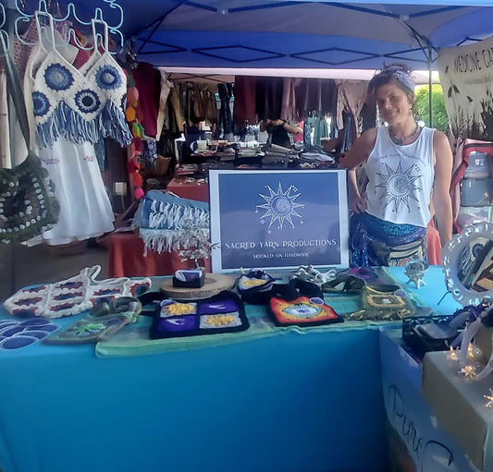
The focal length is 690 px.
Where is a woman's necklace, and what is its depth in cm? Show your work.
Location: (403, 138)
Opposite edges: (390, 138), (419, 130)
Apparent size = sqrt((419 - 390)^2 + (138 - 130)^2) = 30 px
Actual size ≈ 12.7 cm
Depth = focal length * actual size / apparent size = 690 * 12.7 / 30 = 292.1 cm
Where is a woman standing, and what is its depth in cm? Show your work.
Location: (398, 179)
Opposite edges: (394, 264), (401, 65)
Apparent size = sqrt((401 - 394)^2 + (264 - 65)^2) = 199 px
Actual size ≈ 86.1 cm
Depth = focal length * actual size / apparent size = 690 * 86.1 / 199 = 298.5 cm
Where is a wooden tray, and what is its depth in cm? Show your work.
Location: (201, 292)
Opposite edges: (166, 293), (234, 282)
Apparent size = sqrt((234 - 166)^2 + (293 - 282)^2) = 69 px
Actual size ≈ 25.0 cm
Depth = focal length * actual size / apparent size = 690 * 25.0 / 69 = 250.0 cm
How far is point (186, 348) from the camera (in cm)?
216.0
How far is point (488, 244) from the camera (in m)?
2.137
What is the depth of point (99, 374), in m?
2.132
